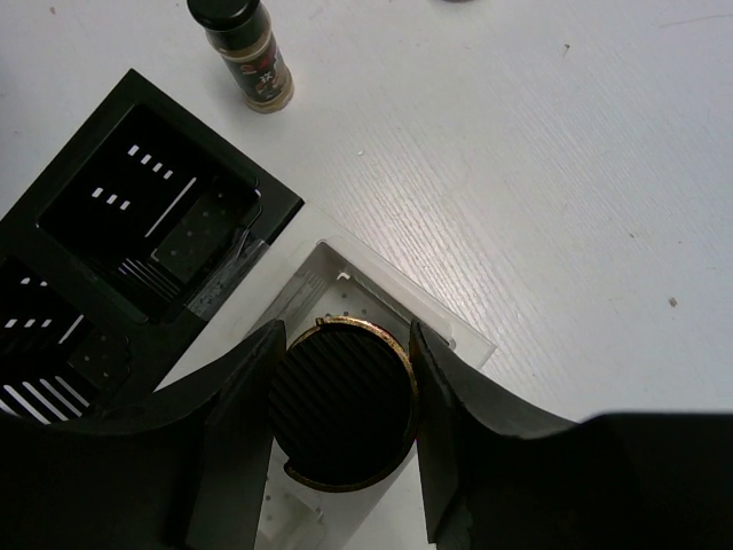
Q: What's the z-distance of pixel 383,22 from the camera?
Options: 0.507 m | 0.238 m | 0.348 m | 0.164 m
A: 0.348 m
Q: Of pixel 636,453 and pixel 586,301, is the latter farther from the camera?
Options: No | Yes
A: Yes
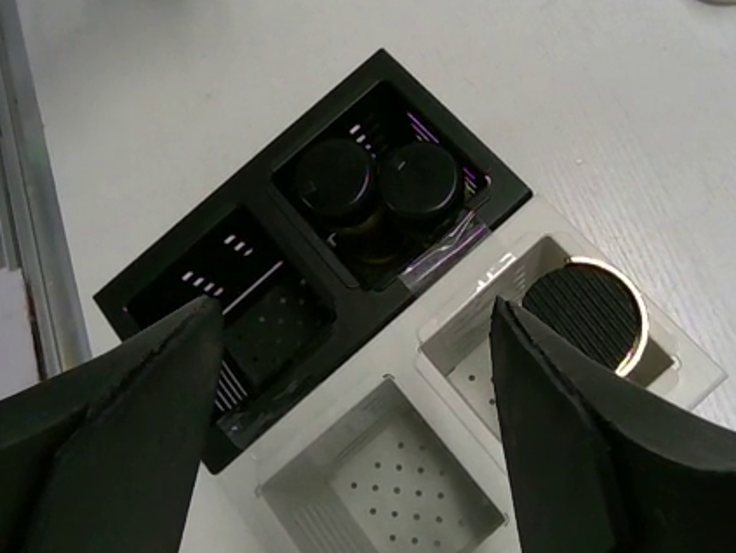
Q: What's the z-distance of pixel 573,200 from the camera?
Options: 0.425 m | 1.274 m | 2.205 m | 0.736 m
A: 0.425 m
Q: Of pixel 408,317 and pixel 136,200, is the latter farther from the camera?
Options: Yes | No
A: Yes
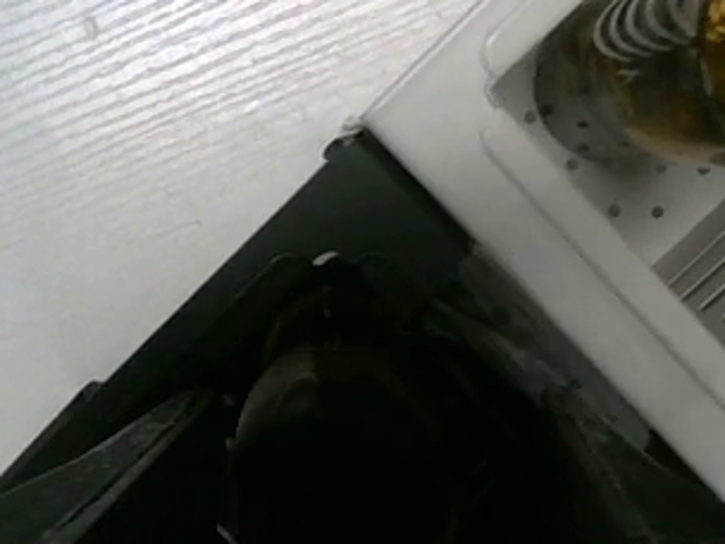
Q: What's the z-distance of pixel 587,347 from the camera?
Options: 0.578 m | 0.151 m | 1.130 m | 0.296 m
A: 0.151 m
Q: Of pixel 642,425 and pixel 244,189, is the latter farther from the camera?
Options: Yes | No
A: Yes
